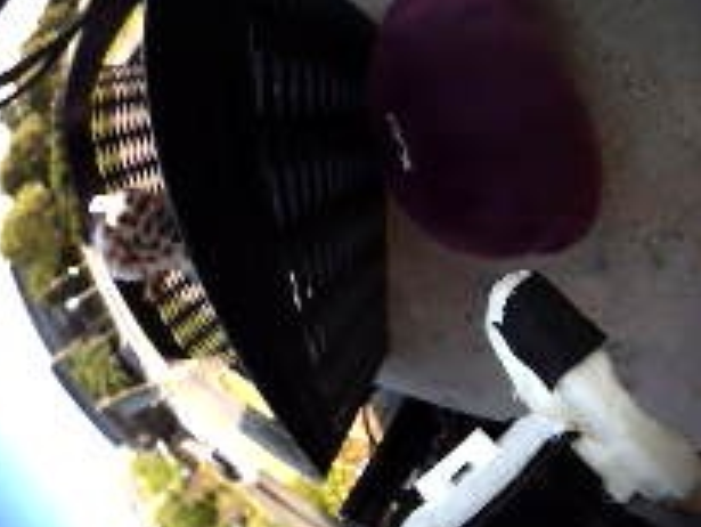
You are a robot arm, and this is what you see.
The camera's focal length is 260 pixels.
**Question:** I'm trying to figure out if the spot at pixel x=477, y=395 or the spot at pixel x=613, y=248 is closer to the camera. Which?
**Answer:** spot at pixel x=613, y=248

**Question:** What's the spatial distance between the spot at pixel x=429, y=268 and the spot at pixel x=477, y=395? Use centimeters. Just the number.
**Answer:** 14.9

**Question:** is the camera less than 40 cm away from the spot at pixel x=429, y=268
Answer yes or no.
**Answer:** yes

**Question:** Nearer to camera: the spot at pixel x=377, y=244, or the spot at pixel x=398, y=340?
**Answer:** spot at pixel x=377, y=244

